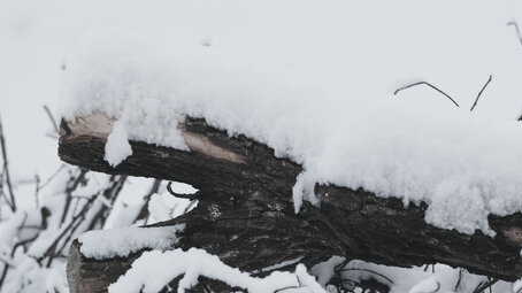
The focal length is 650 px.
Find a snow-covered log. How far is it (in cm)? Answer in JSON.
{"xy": [275, 224], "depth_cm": 153.1}
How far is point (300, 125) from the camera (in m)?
1.40
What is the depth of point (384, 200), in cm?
135.9
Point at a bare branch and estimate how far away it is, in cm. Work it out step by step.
Location: (429, 86)
Edge pixels: (401, 86), (458, 103)
Apparent span = √((458 - 401)² + (103 - 86)²) = 59 px
Real span ≈ 14.5 cm
Depth = focal length · real span / apparent span = 650 · 14.5 / 59 = 159.7 cm
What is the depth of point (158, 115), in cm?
144.0
